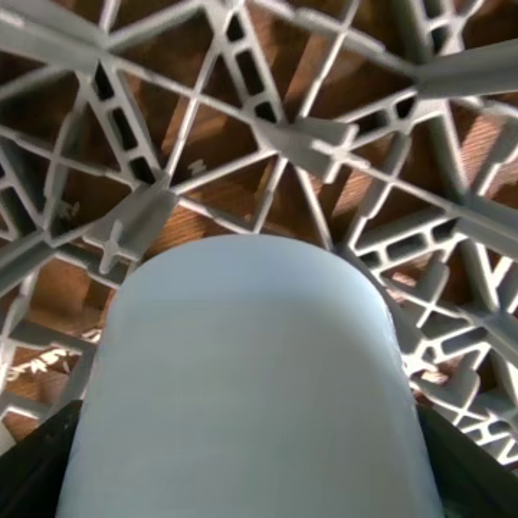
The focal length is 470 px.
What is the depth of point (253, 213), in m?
0.186
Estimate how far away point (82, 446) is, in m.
0.077
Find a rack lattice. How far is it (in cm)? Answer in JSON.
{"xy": [143, 216], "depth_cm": 13.4}
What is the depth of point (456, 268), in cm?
19.8
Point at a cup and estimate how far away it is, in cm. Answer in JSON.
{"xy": [251, 359], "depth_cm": 7.4}
